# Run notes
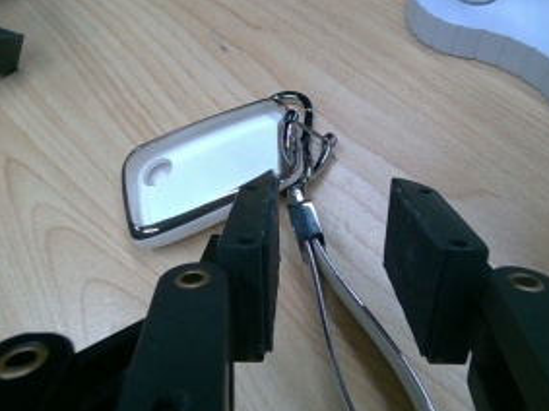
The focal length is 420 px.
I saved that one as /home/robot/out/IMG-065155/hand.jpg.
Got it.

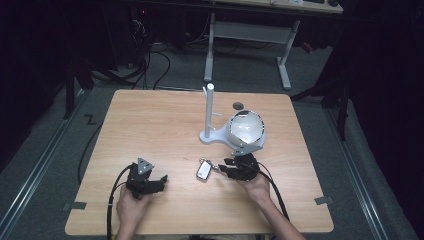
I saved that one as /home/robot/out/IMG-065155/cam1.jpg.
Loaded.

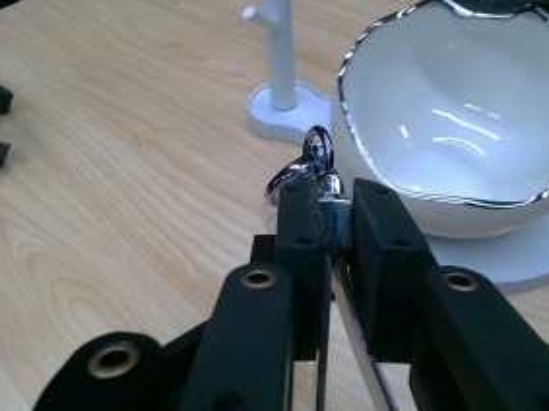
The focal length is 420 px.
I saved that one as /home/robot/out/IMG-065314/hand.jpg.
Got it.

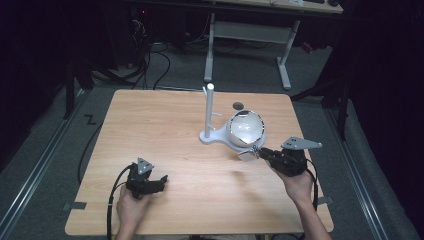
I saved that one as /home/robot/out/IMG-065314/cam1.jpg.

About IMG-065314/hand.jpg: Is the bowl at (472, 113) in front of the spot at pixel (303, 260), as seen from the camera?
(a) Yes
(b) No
b
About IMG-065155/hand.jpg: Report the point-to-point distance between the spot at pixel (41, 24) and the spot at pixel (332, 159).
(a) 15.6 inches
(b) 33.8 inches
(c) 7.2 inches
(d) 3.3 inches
c
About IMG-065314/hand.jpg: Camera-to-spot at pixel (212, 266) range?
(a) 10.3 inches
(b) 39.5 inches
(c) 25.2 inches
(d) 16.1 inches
a
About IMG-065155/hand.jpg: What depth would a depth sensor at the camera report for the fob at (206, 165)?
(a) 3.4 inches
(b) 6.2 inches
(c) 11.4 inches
b
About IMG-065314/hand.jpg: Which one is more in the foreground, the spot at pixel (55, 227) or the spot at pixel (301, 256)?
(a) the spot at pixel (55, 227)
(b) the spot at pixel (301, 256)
b
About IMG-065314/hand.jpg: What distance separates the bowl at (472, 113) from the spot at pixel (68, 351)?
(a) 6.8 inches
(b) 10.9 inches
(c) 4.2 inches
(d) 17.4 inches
b
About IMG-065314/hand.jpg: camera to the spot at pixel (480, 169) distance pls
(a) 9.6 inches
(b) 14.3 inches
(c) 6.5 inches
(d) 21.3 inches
a
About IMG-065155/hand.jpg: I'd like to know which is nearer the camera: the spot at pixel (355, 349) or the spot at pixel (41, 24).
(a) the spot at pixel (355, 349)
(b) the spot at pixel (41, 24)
a
